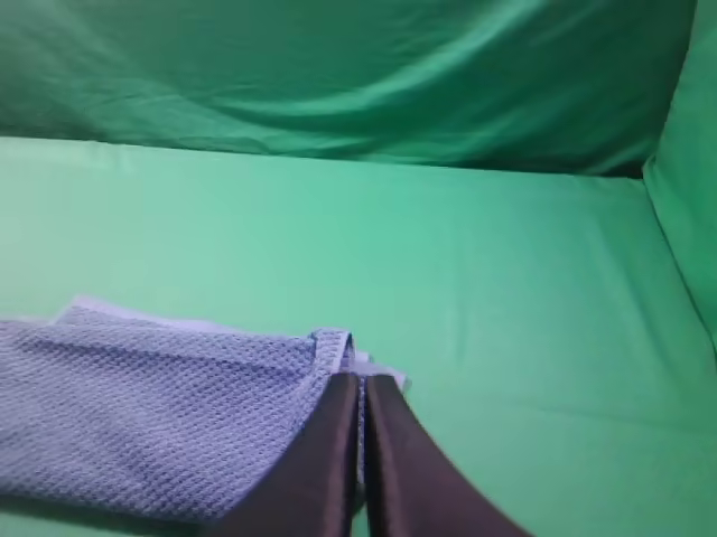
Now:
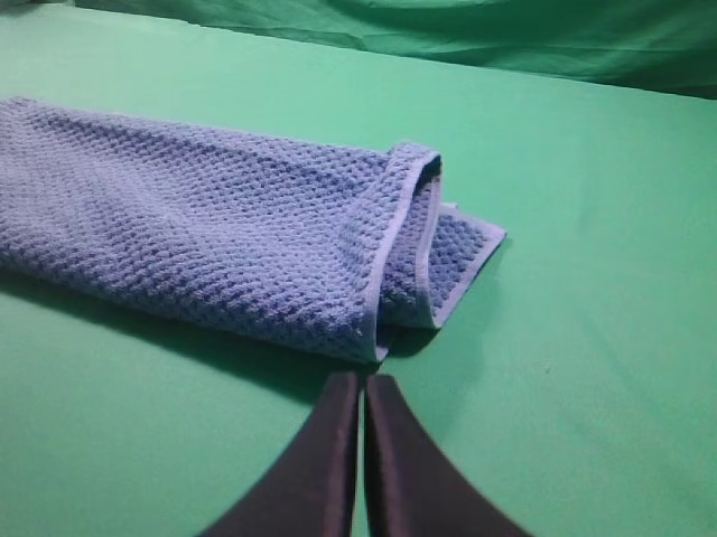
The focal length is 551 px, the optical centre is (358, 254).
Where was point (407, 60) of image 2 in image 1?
[306, 164]
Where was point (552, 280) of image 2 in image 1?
[440, 416]
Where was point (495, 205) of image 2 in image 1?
[396, 343]
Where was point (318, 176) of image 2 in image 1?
[265, 369]
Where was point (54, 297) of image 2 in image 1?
[102, 518]
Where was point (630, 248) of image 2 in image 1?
[489, 371]
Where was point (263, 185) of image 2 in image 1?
[226, 385]
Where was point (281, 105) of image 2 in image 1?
[213, 251]
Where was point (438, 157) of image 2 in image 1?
[349, 335]
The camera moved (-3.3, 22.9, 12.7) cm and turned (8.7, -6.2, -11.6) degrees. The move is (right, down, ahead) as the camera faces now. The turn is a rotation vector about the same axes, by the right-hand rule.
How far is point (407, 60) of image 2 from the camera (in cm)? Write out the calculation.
Same point in image 1: (306, 164)
Lens distortion: small
With the camera's turn undone = (306, 164) rotated by (-8.7, 6.2, 11.6) degrees = (376, 246)
Disparity in y = 246 - 60 = 186 px
Pixels from centre = 246 - 254 = -8 px
Depth = (focal length × move down - pixels from centre × move ahead) / disparity = (551 × 22.9 - (-8) × 12.7) / 186 = (12617.9 - (-101.6)) / 186 = 12719.5 / 186 = 68.4 cm
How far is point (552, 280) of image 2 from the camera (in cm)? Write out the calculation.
Same point in image 1: (440, 416)
Lens distortion: small
With the camera's turn undone = (440, 416) rotated by (-8.7, 6.2, 11.6) degrees = (463, 537)
Disparity in y = 537 - 280 = 257 px
Pixels from centre = 537 - 254 = 283 px
Depth = (focal length × move down - pixels from centre × move ahead) / disparity = (551 × 22.9 - 283 × 12.7) / 257 = (12617.9 - 3594.1) / 257 = 9023.8 / 257 = 35.1 cm
